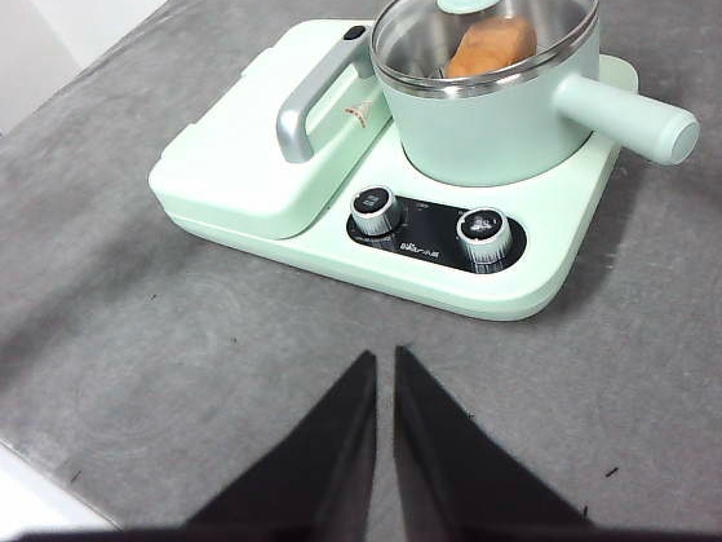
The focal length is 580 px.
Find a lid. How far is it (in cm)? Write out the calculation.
Location: (488, 18)
Opposite edges: (376, 21), (596, 21)
Apparent size = 596 − 376 = 220 px
True size ≈ 15.5 cm
Distance = focal length × true size / apparent size = 580 × 15.5 / 220 = 40.9 cm
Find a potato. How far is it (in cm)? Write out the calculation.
Location: (491, 48)
Opposite edges: (456, 52), (535, 35)
Apparent size = √((535 − 456)² + (52 − 35)²) = 81 px
True size ≈ 5.5 cm
Distance = focal length × true size / apparent size = 580 × 5.5 / 81 = 39.4 cm
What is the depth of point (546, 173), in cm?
40.7
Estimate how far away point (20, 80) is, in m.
1.506
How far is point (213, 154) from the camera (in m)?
0.486
